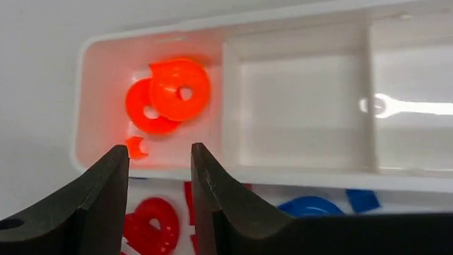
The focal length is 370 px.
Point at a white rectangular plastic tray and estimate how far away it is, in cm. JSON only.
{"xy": [297, 73], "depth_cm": 26.0}
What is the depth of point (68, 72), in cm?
35.8
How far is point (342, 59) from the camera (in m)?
0.25
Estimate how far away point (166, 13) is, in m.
0.32
